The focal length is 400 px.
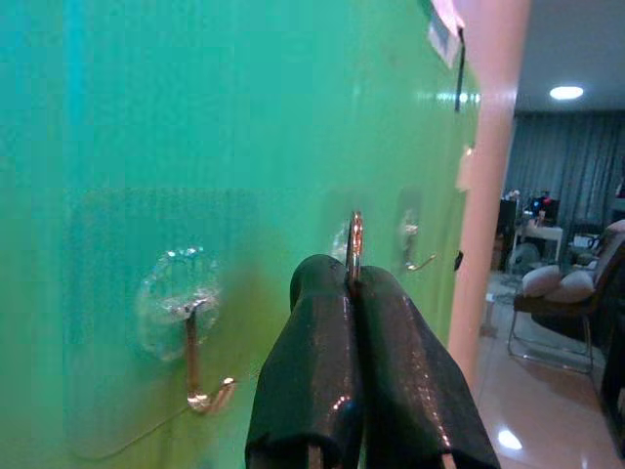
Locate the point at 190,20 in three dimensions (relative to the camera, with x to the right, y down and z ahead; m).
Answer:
(-0.027, -0.048, 0.088)

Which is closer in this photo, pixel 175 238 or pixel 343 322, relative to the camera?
pixel 343 322

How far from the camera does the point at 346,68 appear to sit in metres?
0.150

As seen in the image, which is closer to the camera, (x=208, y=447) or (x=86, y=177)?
(x=86, y=177)

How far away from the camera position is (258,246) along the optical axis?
0.389 feet

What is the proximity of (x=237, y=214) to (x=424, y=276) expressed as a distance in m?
0.225

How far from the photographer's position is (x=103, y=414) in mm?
83

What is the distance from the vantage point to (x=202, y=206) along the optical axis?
0.098 meters

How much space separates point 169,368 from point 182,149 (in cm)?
5.3

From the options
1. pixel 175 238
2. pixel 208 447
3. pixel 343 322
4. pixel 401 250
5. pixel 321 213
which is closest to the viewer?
pixel 343 322

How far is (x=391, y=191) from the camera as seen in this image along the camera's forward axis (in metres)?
0.214

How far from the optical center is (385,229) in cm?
21.4

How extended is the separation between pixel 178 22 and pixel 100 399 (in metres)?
0.081

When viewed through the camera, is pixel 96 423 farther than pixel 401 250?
No

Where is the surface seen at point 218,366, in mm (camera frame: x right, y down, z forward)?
(-27, 37, 112)

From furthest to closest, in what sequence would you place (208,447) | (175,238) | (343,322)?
(208,447), (175,238), (343,322)

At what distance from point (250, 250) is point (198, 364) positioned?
3.4 centimetres

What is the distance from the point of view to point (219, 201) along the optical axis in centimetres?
10.2

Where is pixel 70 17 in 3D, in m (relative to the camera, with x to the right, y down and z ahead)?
(-0.041, -0.037, 0.067)

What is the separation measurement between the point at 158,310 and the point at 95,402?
0.072 feet

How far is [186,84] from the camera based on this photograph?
89mm

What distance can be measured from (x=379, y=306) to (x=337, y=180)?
9.1cm

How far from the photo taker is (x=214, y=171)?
0.100 m
